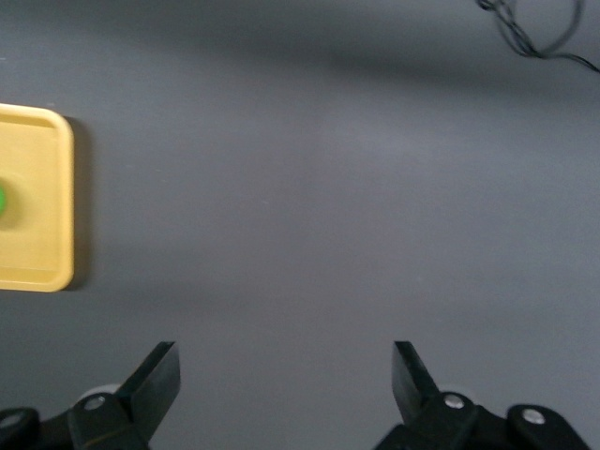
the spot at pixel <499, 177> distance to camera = 598 mm
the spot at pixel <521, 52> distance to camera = 563 mm
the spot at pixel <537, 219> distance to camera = 619 mm
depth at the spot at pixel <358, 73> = 546 mm
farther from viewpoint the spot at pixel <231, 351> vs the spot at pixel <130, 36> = the spot at pixel <231, 351>
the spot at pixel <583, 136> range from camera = 598 mm
